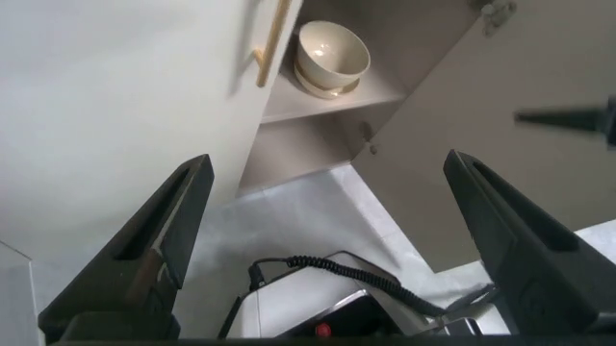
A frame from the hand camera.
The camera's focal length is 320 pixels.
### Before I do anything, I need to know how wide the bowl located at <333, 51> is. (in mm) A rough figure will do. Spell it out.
One hundred thirty-nine millimetres.

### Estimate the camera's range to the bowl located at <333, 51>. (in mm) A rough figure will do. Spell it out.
Six hundred ten millimetres.

